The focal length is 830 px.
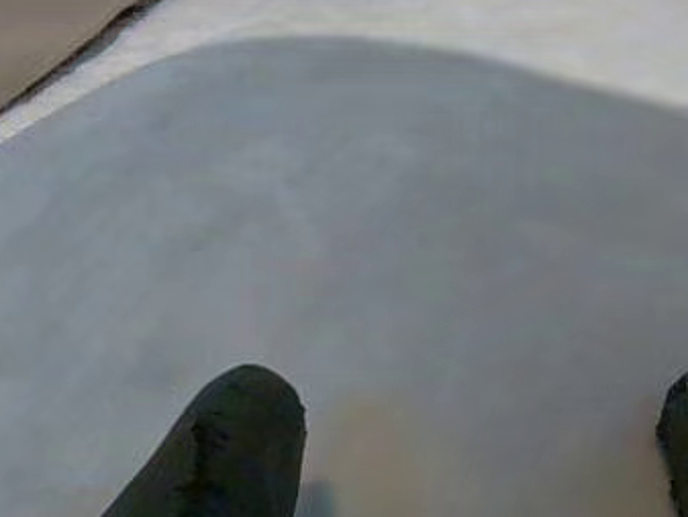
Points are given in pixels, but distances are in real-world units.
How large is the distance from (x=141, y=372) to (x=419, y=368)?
6.1cm

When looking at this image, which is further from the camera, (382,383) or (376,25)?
(376,25)

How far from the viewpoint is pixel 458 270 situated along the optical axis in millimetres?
157

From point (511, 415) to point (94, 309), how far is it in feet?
0.332

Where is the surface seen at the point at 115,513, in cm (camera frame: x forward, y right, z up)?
(7.1, -1.9, -2.2)

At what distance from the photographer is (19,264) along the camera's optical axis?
0.628 feet

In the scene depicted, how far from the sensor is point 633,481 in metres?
0.098

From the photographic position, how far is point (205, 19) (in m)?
0.609

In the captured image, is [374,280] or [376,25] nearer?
[374,280]

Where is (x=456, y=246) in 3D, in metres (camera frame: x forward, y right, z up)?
(0.164, 0.022, 0.002)

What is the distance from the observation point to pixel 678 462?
3.41 inches

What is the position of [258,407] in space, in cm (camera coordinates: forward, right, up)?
(9.2, -0.9, -1.7)

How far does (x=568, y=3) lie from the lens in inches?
21.99

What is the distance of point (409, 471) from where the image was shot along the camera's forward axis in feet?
0.389

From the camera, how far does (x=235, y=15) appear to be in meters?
0.609

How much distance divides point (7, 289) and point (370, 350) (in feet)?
0.280

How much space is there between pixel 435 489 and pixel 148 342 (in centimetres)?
8.2

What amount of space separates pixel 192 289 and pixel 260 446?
100mm

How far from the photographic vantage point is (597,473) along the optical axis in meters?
0.104

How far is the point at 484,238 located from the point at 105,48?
1.617ft
